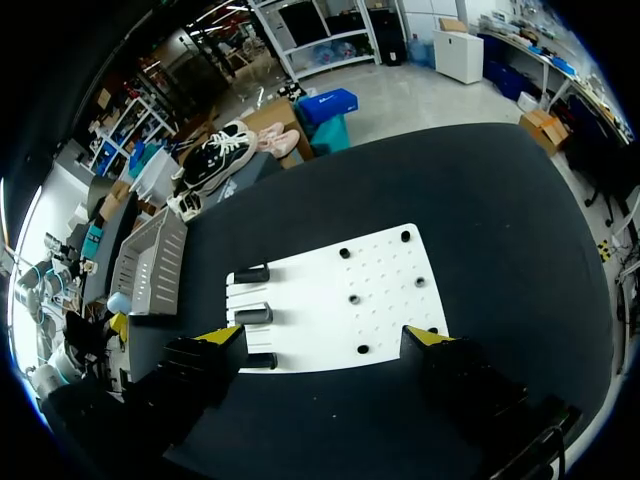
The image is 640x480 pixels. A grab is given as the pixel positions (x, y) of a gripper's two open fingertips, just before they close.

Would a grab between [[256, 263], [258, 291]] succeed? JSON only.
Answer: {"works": true}

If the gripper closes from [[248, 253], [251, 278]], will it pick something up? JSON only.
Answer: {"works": false, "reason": "finger_hits_object"}

